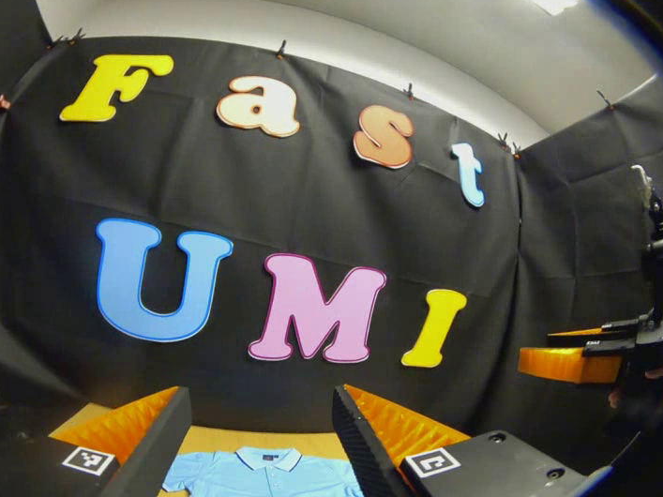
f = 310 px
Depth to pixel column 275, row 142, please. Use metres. 0.798 m
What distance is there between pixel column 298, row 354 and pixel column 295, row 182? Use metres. 0.525 m
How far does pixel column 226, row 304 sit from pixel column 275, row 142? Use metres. 0.517 m
